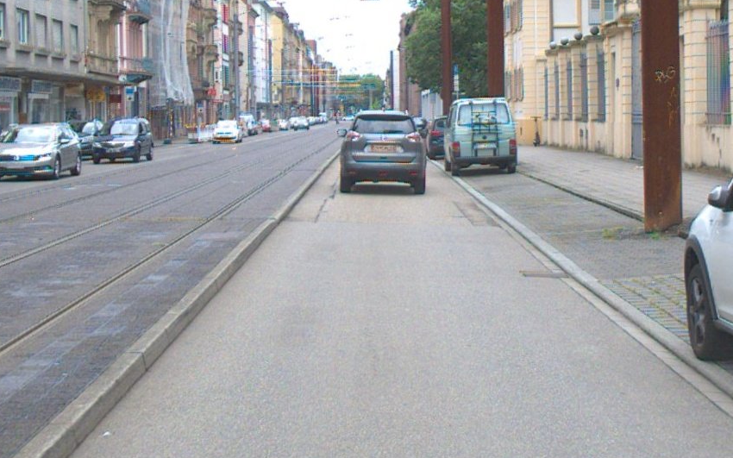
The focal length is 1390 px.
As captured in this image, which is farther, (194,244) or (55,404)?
(194,244)

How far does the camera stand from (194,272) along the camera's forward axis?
42.9 ft

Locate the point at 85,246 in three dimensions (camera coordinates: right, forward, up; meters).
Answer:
(-3.20, 16.04, -0.18)

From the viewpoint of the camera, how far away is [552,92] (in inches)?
2339

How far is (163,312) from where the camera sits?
10.4m

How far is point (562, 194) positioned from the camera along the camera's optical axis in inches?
1075

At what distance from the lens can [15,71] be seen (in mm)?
59473

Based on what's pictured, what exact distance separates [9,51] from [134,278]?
5226 cm

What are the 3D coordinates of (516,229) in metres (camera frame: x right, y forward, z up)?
(2.20, 20.37, -0.01)

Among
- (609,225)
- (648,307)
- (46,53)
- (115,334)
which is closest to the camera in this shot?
(115,334)

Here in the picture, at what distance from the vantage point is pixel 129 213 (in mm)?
21792

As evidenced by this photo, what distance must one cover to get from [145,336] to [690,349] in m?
3.69

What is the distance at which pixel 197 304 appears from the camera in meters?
11.1

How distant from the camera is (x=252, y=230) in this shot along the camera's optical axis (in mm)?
17957

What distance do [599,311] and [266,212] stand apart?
34.1 ft

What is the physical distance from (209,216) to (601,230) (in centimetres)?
576

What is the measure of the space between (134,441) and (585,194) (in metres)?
20.1

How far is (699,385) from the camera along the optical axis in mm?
8529

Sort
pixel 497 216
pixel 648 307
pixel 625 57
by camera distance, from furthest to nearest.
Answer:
pixel 625 57 > pixel 497 216 > pixel 648 307

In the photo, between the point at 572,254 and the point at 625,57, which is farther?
the point at 625,57

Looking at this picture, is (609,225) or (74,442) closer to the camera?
(74,442)

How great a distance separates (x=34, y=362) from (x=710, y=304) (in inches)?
171

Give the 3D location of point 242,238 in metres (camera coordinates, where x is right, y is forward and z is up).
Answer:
(-1.44, 16.40, -0.10)
